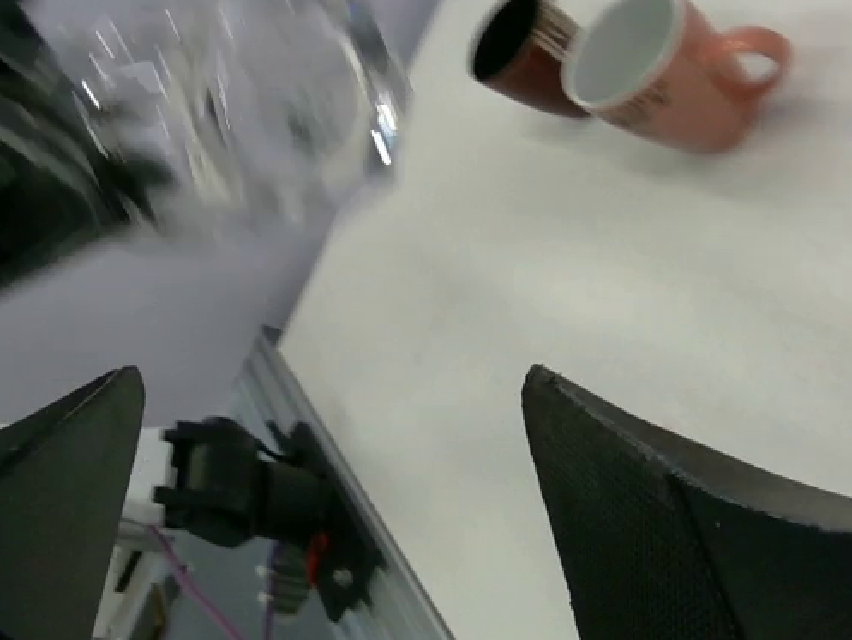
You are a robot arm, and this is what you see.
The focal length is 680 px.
From the camera, how far is the salmon-pink mug at pixel [667, 59]?
A) 150.3 centimetres B) 68.4 centimetres C) 31.1 centimetres D) 330.6 centimetres
Answer: C)
From the camera, how far is the dark brown mug at pixel [522, 42]?
A) 44.5 centimetres B) 63.6 centimetres
Answer: A)
Determine the length of the salmon-pink mug at pixel [667, 59].
A) 37.9 centimetres B) 19.0 centimetres C) 9.6 centimetres D) 75.5 centimetres
Answer: C)
What's the straight distance from the dark brown mug at pixel [522, 42] over to the salmon-pink mug at pixel [667, 59]?
A) 3.9 centimetres B) 14.8 centimetres C) 7.6 centimetres D) 2.0 centimetres
Answer: B)
